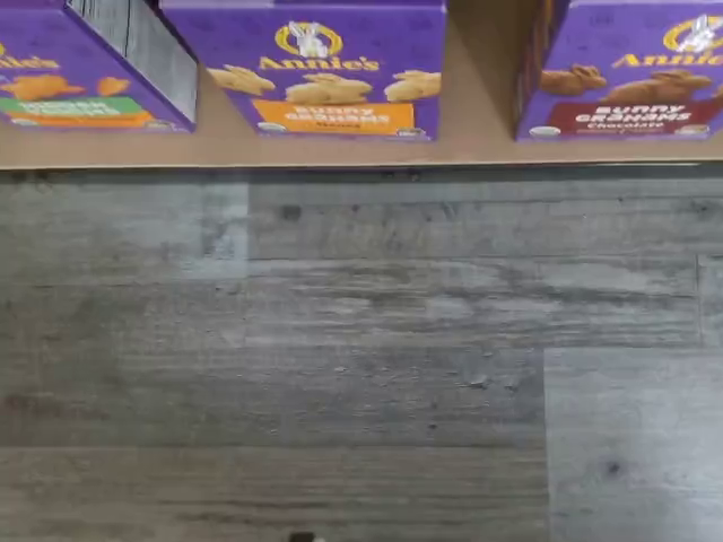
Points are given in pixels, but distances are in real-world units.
[INFO] point column 408, row 329–point column 179, row 57 distance: 271mm
[INFO] more distant of point column 179, row 57 / point column 276, row 479: point column 276, row 479
[INFO] point column 364, row 499 → point column 154, row 393 length: 197mm
[INFO] point column 137, row 322 depth: 584mm
